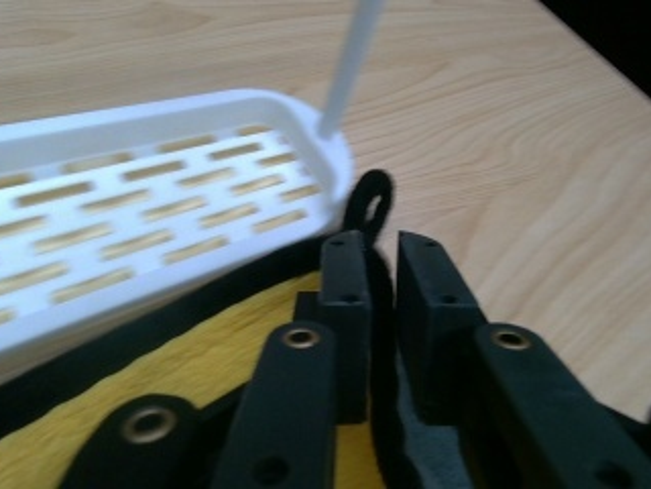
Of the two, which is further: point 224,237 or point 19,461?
point 224,237

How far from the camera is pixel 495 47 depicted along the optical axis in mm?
307

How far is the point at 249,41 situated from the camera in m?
0.23

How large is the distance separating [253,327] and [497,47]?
27.6 cm

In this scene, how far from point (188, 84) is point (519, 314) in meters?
0.18

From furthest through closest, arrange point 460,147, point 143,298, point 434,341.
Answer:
1. point 460,147
2. point 143,298
3. point 434,341

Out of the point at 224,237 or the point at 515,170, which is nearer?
the point at 224,237

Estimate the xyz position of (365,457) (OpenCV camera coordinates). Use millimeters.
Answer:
(11, 59, 122)

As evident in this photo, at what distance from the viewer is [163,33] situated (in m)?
0.22

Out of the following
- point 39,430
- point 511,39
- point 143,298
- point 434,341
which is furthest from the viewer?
point 511,39

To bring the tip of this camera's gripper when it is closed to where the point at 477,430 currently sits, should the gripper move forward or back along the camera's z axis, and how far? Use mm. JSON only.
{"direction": "back", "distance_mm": 42}

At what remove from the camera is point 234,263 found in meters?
0.14

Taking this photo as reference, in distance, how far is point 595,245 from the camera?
0.724 feet

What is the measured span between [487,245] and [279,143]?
0.10 m

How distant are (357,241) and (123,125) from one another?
0.10 metres

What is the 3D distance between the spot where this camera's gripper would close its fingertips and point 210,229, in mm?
67

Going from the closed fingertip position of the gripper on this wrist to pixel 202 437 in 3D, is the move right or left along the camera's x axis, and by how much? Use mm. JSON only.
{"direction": "left", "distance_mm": 29}

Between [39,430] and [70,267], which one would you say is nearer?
[39,430]

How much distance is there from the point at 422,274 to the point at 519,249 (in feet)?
0.46

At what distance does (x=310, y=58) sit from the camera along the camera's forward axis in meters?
0.24

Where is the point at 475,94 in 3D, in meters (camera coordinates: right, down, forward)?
(0.091, -0.091, 0.266)

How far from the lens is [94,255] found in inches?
5.38

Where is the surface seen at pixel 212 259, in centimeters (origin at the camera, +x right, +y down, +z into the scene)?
(-3.6, 0.5, 14.3)

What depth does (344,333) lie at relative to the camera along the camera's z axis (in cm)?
7.9

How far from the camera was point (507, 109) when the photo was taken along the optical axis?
0.27 meters

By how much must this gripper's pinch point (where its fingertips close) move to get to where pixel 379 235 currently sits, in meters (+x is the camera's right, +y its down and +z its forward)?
(0.010, -0.006, 0.073)

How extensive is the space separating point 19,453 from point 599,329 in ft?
0.69
